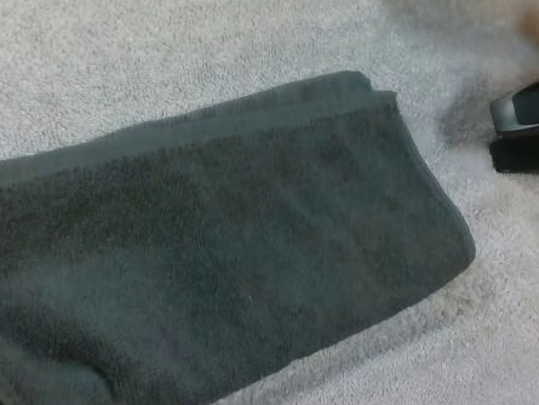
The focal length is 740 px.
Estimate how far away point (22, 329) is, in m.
0.325
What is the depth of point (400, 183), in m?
0.455
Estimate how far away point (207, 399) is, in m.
0.357
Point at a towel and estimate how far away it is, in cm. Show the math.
Position in the image: (152, 266)
Edges: (151, 122), (231, 390)
Span in pixels = sqrt((231 - 151)**2 + (390 - 122)**2) = 280 px
True span ~ 14.4 cm
Distance = focal length * true span / span in pixels = 740 * 14.4 / 280 = 38.1 cm
